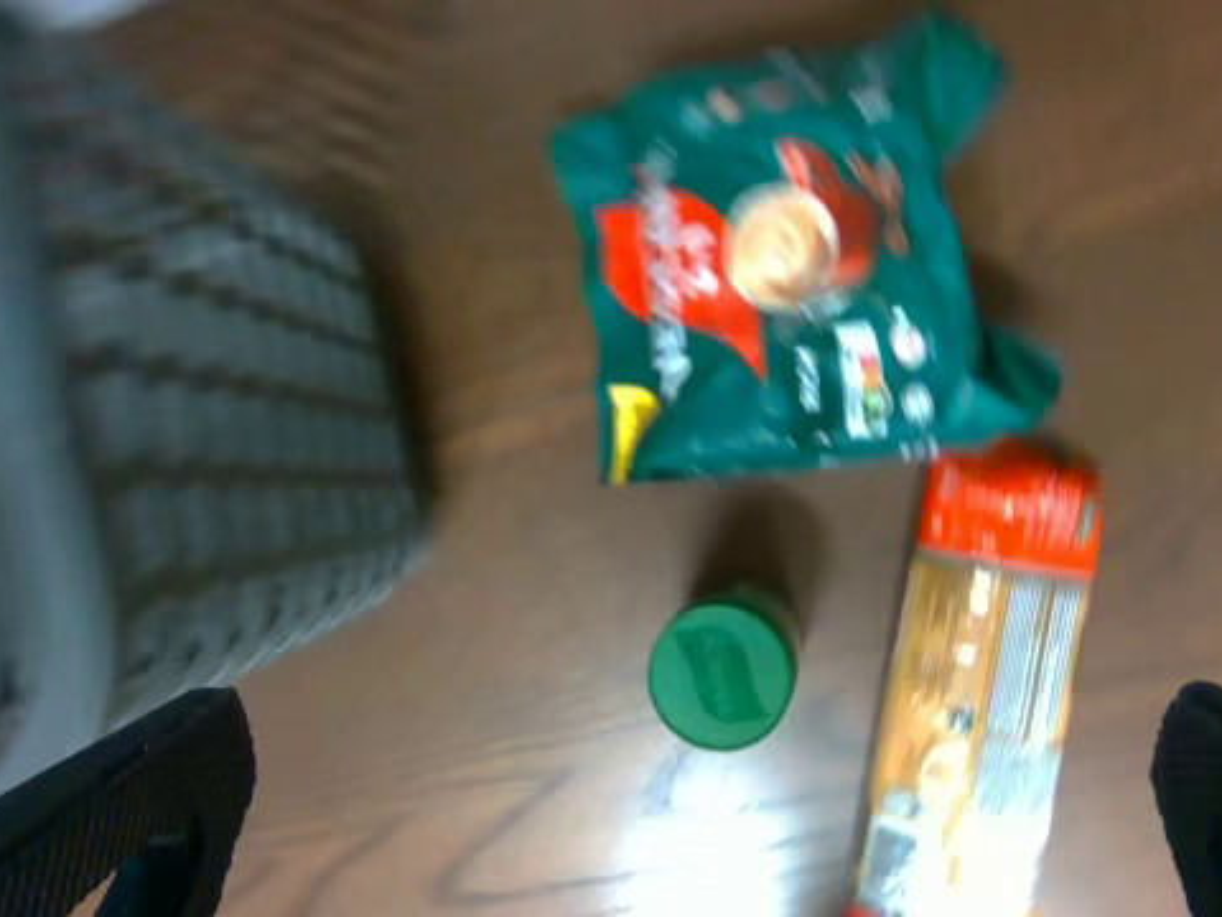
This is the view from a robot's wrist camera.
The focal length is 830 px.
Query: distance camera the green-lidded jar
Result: 368 mm
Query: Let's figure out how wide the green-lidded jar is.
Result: 65 mm
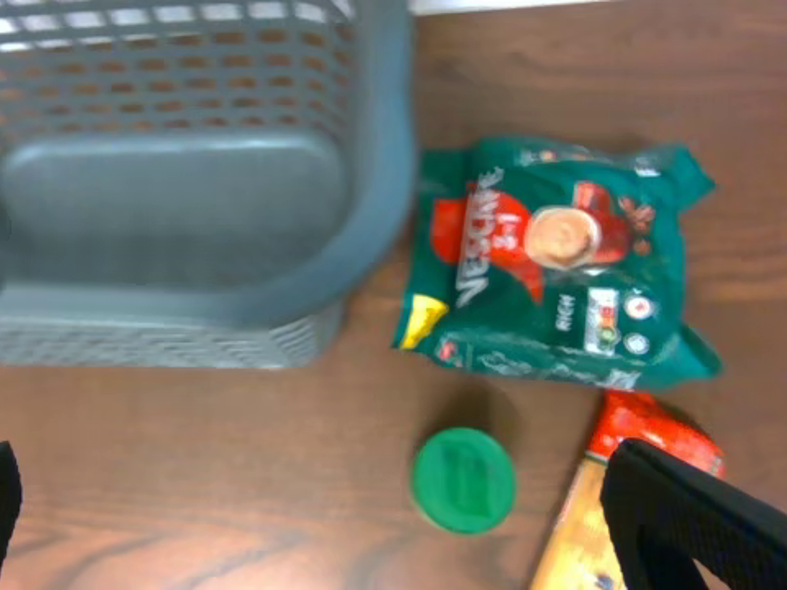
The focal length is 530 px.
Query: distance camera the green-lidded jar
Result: 345 mm
